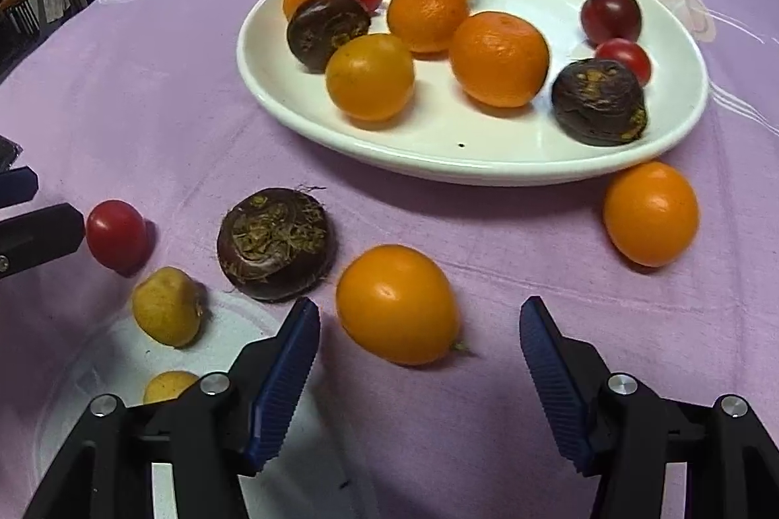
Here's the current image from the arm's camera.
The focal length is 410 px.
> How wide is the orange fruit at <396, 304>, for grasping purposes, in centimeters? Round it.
4 centimeters
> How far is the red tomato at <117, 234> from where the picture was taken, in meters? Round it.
The depth is 0.13 meters.
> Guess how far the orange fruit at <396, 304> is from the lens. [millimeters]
Roughly 108 millimeters from the viewpoint.
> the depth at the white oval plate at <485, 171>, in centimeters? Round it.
I'd estimate 12 centimeters.
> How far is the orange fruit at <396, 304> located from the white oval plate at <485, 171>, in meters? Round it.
Best guess: 0.05 meters.
